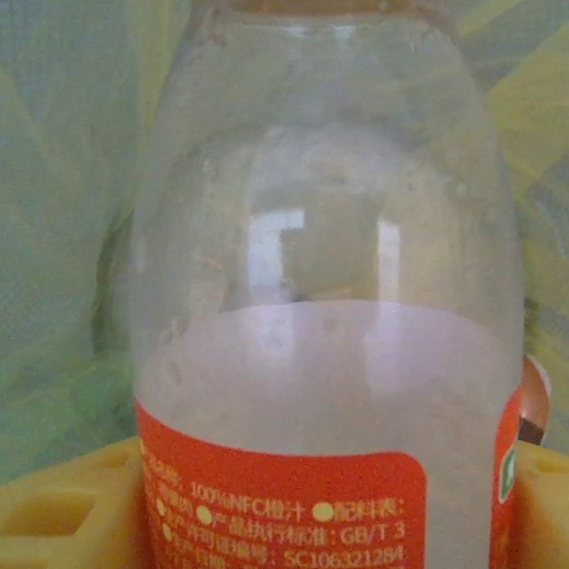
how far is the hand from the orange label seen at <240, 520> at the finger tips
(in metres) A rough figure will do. 0.04
